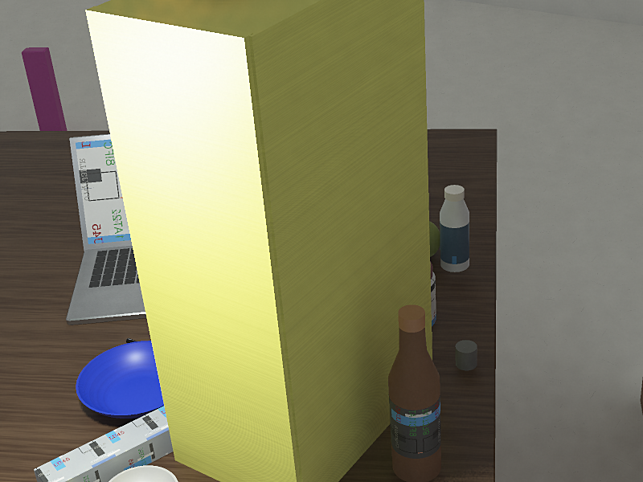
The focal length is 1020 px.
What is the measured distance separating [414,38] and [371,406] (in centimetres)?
45.5

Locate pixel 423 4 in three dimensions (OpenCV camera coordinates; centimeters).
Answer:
(11.3, -26.2, 113.5)

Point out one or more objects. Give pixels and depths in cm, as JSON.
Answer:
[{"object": "bottle", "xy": [454, 230], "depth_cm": 158.5}, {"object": "bowl", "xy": [121, 381], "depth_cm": 144.0}, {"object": "cylinder", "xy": [466, 355], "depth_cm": 139.7}]

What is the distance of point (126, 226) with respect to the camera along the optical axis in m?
1.74

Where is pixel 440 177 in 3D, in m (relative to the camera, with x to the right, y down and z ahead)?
(0.220, -0.117, 1.899)

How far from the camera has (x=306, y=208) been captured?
103.9 cm

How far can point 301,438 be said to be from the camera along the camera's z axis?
1146 mm

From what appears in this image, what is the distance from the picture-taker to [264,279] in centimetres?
103.2

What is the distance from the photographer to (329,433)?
119.8 centimetres

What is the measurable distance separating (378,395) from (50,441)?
0.44 meters

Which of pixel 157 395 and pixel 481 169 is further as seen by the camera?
pixel 481 169

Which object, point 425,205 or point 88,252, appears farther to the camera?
point 88,252

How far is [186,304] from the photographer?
112.9 cm

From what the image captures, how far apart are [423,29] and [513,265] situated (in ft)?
6.01

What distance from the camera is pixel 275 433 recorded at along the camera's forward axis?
114.7cm

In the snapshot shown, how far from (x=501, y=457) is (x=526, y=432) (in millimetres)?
101

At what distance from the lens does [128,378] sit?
1.45 meters

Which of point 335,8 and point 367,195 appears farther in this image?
point 367,195
